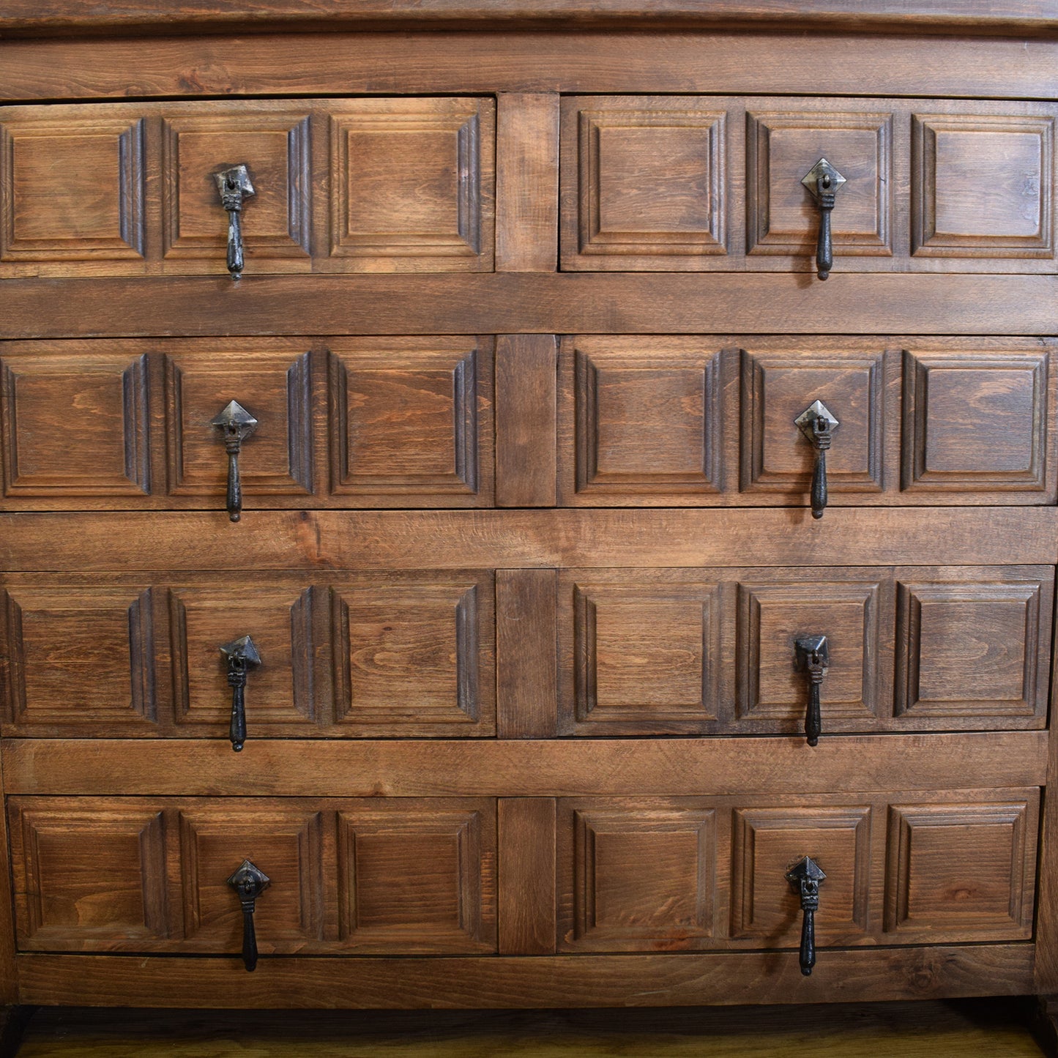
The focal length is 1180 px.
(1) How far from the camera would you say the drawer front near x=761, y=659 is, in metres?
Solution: The camera is 1.11 m from the drawer front near x=761, y=659.
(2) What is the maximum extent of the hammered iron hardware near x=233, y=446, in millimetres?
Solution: About 108 mm, I think.
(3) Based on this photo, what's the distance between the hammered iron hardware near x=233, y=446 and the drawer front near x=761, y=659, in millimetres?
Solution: The distance is about 525 mm.
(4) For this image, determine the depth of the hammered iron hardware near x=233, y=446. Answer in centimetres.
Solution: It's 107 cm away.
